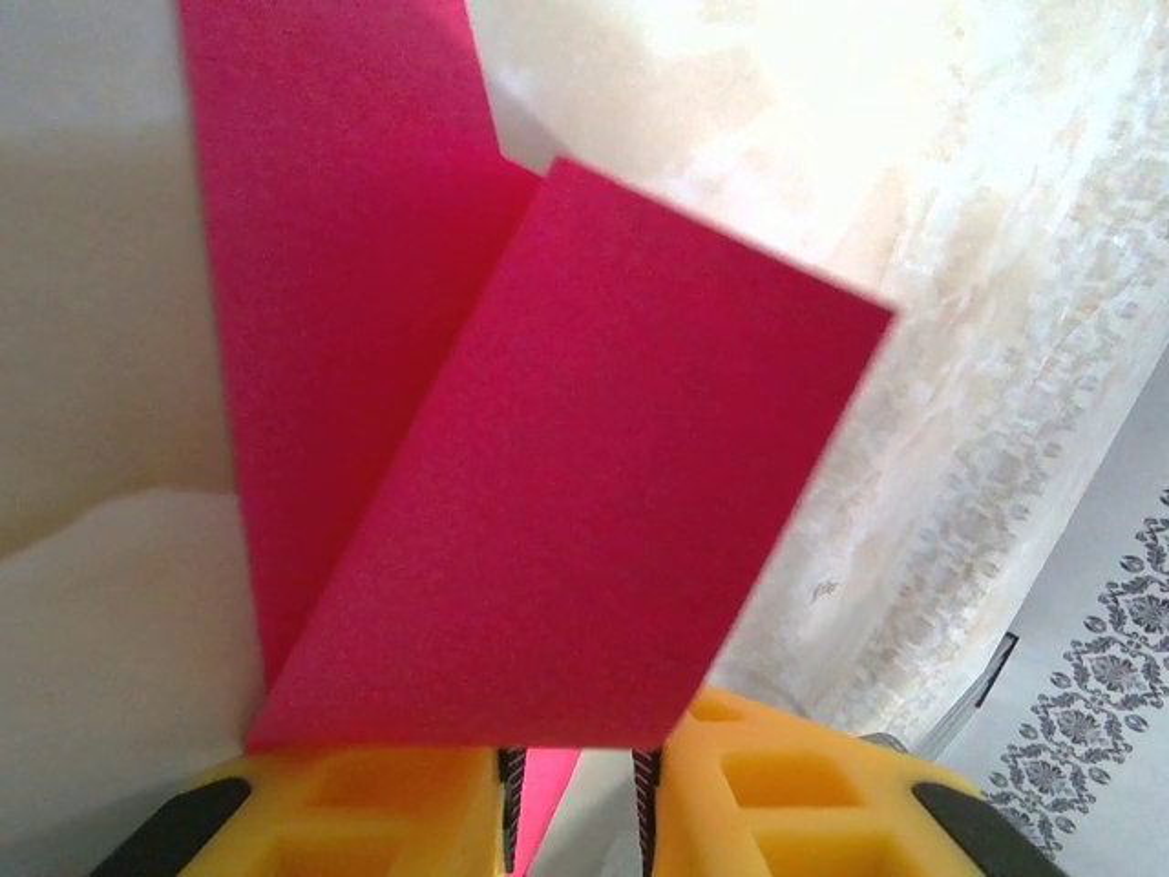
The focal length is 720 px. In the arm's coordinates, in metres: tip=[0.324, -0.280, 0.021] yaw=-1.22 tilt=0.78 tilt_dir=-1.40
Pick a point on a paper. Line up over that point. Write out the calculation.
Paper: at (548, 475)
Spot straight below the gripper: (541, 674)
Gap right in the picture ≈ -0.009 m
Gap up in the picture ≈ 0.045 m
Picture right, in the arm's axes = (cos(yaw), sin(yaw)) = (cos(-1.22), sin(-1.22)) = (0.344, -0.939)
Picture up, in the arm's axes = (-sin(yaw), cos(yaw)) = (0.939, 0.344)
Move = gap right · picture right + gap up · picture up = -0.009 · (0.344, -0.939) + 0.045 · (0.939, 0.344) = (0.039, 0.024) m
New position = tip + move = (0.324, -0.280) + (0.039, 0.024) = (0.363, -0.256) m
Distance to move = √(0.039² + 0.024²) = 0.046 m
Lined up before moving (within 0.02 m)? 0.046 ≥ 0.02, so no
